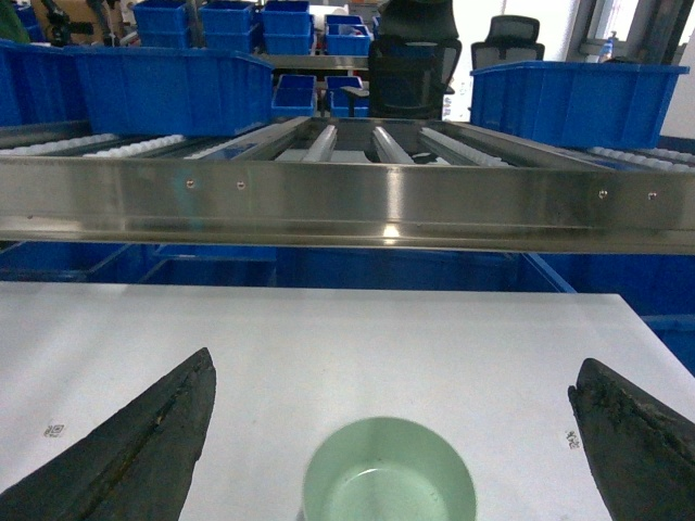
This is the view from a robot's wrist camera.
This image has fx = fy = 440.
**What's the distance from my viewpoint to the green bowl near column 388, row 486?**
13.5 inches

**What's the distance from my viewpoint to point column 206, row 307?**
21.9 inches

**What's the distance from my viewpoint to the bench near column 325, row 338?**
20.2 inches

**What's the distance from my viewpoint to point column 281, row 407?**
16.5 inches

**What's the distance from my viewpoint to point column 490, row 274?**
36.1 inches

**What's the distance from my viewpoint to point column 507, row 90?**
41.6 inches

